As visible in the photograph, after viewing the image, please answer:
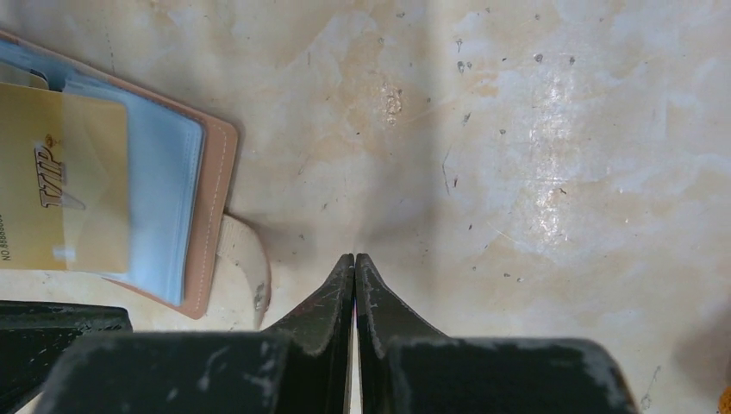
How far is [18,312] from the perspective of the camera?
0.337 ft

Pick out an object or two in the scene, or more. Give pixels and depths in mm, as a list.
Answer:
- card holder [215,172]: 160 mm

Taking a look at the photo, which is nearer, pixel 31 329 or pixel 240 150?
pixel 31 329

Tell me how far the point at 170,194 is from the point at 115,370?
0.144 m

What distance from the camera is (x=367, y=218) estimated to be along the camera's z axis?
0.153 metres

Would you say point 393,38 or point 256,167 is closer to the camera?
point 393,38

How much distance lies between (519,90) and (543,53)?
0.52 inches

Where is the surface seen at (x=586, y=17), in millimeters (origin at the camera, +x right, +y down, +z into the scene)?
(69, -60, 115)

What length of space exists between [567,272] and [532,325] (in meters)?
0.027

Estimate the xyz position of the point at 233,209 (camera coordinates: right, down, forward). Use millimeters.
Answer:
(-59, 0, 165)

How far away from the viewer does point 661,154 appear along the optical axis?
12.3cm

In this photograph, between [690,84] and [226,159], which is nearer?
[690,84]

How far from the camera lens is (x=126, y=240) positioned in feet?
0.558

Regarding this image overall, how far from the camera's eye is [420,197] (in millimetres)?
146

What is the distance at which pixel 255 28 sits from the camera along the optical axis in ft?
0.453

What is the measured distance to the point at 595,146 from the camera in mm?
127

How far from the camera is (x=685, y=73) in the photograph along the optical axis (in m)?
0.115

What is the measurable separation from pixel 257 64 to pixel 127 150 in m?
0.067
